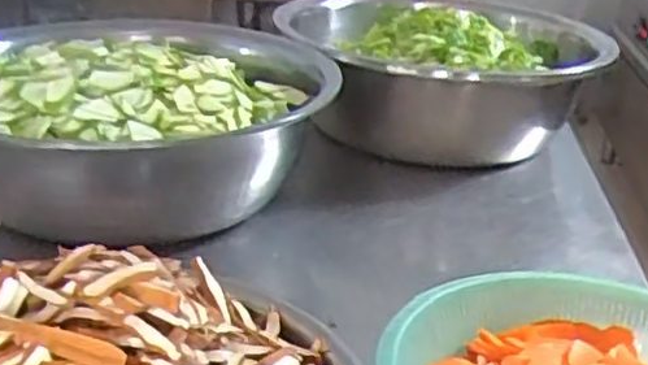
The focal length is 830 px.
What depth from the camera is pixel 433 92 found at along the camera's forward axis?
1209 mm

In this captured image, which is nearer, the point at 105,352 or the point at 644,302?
the point at 105,352

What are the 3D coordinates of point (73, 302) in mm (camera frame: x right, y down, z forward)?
(-144, 69, 473)

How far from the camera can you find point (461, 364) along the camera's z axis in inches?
27.18

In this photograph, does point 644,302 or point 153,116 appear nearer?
point 644,302

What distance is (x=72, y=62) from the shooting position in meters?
1.051

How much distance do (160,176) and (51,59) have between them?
10.76 inches

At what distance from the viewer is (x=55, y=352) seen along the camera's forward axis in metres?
0.445

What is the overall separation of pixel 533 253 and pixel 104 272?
710mm

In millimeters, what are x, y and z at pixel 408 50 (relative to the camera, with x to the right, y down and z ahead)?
(134, -210, 1329)

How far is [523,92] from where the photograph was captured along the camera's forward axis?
4.147 ft

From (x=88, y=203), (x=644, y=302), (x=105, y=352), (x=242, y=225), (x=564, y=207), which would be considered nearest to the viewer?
(x=105, y=352)

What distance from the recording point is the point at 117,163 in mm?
849

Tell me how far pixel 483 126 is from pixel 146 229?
578 millimetres

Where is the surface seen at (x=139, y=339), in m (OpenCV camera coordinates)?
(-0.105, 0.090, 0.472)

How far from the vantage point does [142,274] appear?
19.31 inches

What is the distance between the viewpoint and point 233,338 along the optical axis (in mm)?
564

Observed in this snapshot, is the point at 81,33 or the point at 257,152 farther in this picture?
the point at 81,33

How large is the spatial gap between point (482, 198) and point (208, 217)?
44.6cm

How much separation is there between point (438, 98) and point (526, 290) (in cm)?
51.1

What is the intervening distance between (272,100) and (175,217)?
0.256 m

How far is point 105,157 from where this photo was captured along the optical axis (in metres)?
0.841

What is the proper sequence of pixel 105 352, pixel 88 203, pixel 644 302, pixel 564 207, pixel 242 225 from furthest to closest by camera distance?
pixel 564 207, pixel 242 225, pixel 88 203, pixel 644 302, pixel 105 352
